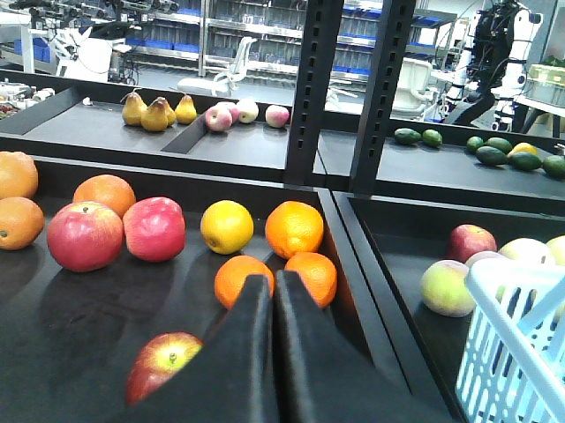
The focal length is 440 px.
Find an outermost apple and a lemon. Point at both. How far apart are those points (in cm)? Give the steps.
Outermost apple: at (168, 352), depth ≈ 37.5 cm
Lemon: at (226, 224), depth ≈ 65.7 cm
Offset in the image plane ≈ 9.2 cm
Depth offset = 65.7 - 37.5 = 28.2 cm
Total distance = √(offset in the image plane² + depth offset²) = √(9.2² + 28.2²) = 29.7 cm
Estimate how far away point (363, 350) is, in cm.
45.0
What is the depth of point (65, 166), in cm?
79.4
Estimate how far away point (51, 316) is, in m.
0.51
